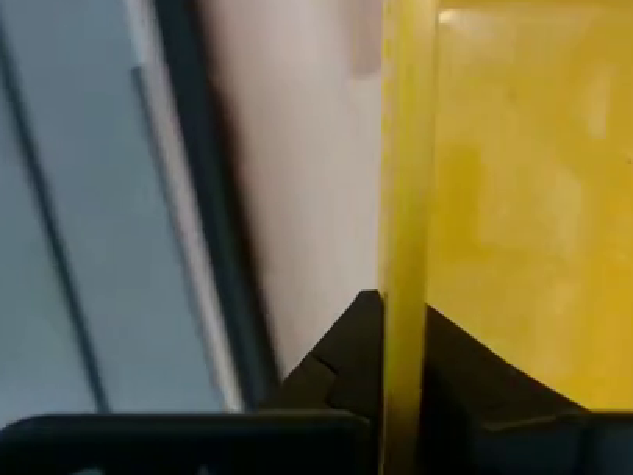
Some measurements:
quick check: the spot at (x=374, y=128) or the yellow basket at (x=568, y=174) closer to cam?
the yellow basket at (x=568, y=174)
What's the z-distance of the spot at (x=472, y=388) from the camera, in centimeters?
~6.4cm
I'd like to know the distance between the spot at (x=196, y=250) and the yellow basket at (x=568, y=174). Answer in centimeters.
~18.0cm
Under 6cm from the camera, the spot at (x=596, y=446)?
yes
